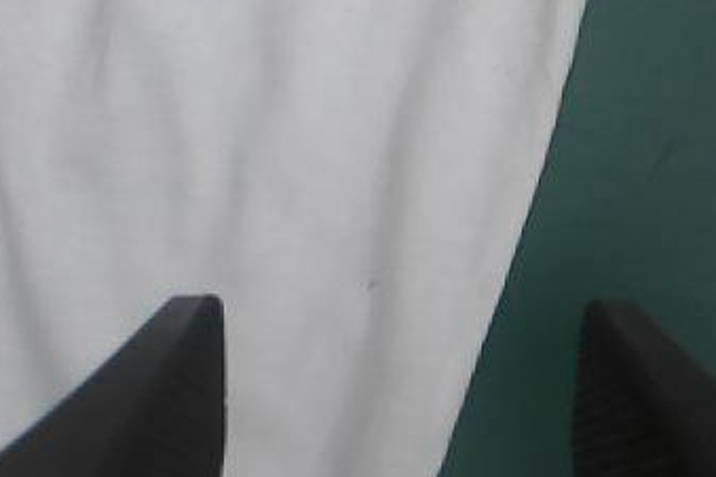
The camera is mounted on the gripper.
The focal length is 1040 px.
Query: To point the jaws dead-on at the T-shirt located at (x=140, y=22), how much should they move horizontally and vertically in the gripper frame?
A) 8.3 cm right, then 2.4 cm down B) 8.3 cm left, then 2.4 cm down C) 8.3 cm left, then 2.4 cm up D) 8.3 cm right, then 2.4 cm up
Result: B) 8.3 cm left, then 2.4 cm down
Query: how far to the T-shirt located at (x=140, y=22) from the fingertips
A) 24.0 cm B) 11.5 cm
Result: A) 24.0 cm
